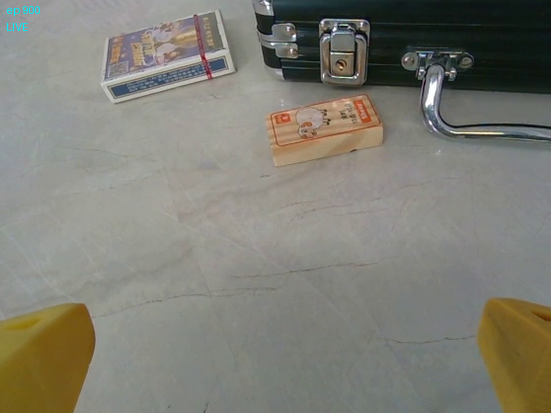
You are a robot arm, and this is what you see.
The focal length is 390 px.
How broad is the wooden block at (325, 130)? 31 millimeters.
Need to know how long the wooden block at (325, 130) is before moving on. 59 millimeters.
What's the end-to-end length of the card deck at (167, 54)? 86 millimeters.
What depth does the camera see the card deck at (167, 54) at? 263 millimeters.
